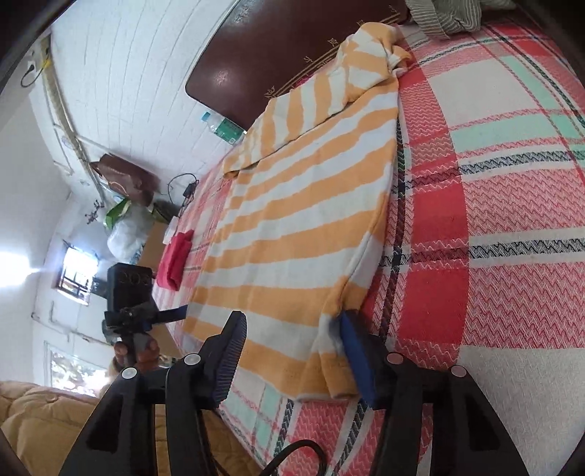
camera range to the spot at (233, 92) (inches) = 19
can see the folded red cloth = Yes
